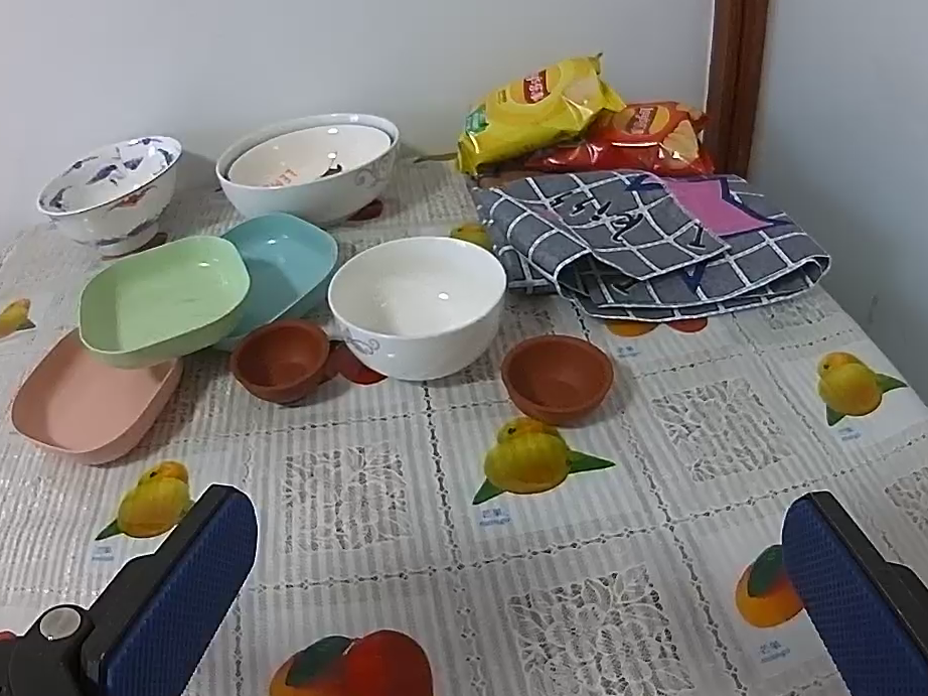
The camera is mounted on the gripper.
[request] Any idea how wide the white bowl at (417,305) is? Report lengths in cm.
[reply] The white bowl at (417,305): about 12 cm.
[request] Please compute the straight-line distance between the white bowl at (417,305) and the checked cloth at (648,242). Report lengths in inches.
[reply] Just about 8 in.
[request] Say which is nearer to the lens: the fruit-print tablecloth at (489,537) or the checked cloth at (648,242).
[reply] That would be the fruit-print tablecloth.
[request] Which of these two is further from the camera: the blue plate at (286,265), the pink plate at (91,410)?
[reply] The blue plate is the farther one.
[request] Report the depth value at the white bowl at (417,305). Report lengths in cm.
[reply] I'd estimate 46 cm.
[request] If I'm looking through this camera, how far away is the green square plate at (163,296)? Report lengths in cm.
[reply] Roughly 45 cm from the viewpoint.
